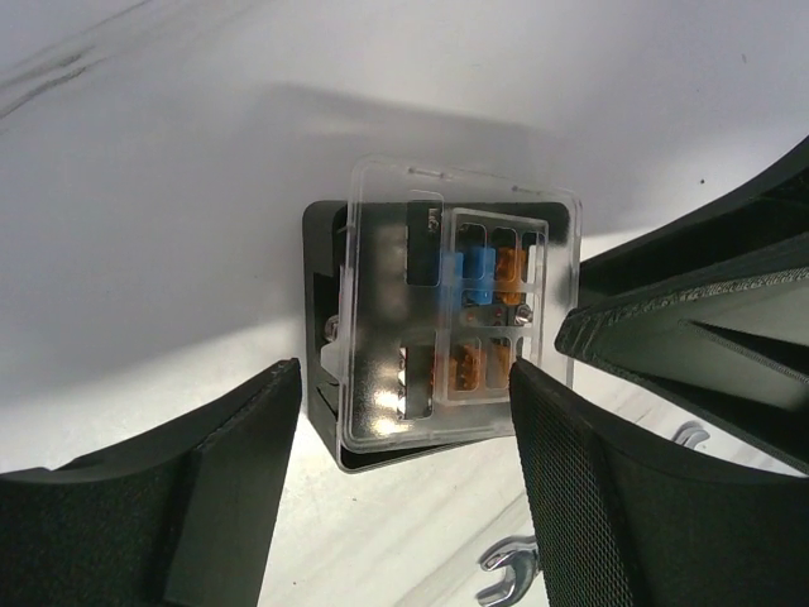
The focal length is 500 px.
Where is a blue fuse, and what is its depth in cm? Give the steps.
Pixel: (482, 258)
Edges: (479, 247), (479, 304)
Apparent size = 304 - 247 = 57 px
True size ≈ 1.8 cm
Distance from the camera = focal length · true size / apparent size = 500 · 1.8 / 57 = 15.8 cm
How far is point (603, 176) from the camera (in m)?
0.222
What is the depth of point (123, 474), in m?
0.064
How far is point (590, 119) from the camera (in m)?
0.211
